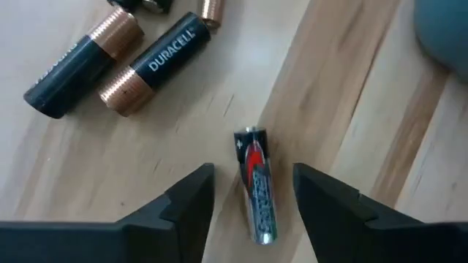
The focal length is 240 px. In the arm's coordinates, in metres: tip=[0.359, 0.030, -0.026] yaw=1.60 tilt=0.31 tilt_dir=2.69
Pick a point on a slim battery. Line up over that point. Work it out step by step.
Slim battery: at (256, 183)
Where the gripper would land: (257, 174)
Offset right in the picture ≈ -0.006 m
Offset up in the picture ≈ 0.003 m
Picture right, in the arm's axes = (cos(yaw), sin(yaw)) = (cos(1.60), sin(1.60)) = (-0.029, 1.000)
Picture up, in the arm's axes = (-sin(yaw), cos(yaw)) = (-1.000, -0.029)
Move = offset right × picture right + offset up × picture up = -0.006 × (-0.029, 1.000) + 0.003 × (-1.000, -0.029) = (-0.003, -0.006) m
New position = tip + move = (0.359, 0.030) + (-0.003, -0.006) = (0.356, 0.024) m
Distance to move = √((-0.003)² + (-0.006)²) = 0.007 m
Already lined up (within 0.02 m)? 0.007 < 0.02, so yes
